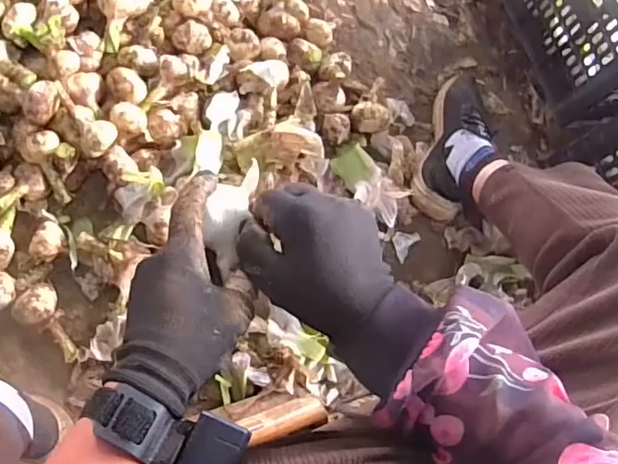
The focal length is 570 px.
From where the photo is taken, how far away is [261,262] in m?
0.38

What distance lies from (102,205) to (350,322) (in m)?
0.45

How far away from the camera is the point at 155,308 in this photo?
0.34m

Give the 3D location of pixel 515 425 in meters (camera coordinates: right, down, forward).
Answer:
(0.137, 0.120, 0.337)

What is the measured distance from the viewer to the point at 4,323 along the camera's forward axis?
24.93 inches

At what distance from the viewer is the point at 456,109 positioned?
809 millimetres

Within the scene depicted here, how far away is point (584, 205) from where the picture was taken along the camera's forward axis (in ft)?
1.81

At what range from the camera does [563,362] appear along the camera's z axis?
424mm

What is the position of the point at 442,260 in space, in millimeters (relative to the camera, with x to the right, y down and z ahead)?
(192, 39, 804)

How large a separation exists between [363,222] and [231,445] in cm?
16.8

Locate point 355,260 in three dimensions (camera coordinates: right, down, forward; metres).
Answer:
(0.030, 0.018, 0.368)

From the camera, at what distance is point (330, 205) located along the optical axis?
37.7cm

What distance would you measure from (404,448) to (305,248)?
155 millimetres

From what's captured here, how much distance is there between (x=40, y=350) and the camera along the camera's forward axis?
636 mm

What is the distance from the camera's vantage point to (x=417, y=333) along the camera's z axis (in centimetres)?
36.1
